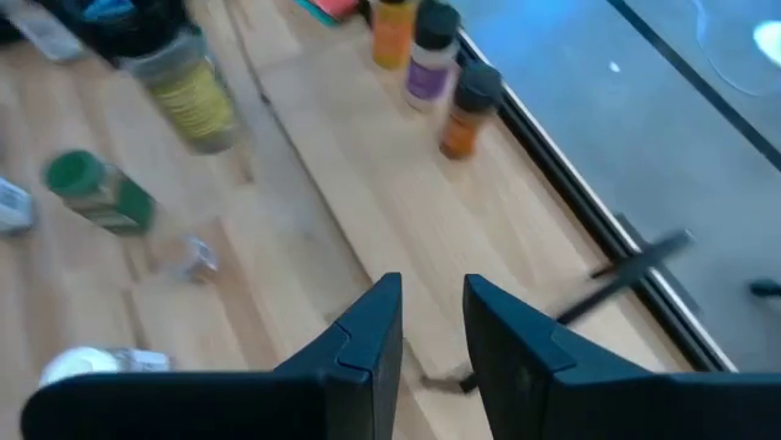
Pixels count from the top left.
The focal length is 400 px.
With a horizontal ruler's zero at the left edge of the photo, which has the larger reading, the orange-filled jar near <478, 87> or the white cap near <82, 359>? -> The orange-filled jar
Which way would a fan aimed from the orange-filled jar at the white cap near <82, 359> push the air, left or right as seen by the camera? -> Left
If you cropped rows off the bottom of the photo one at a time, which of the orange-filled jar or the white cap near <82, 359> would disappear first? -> The white cap
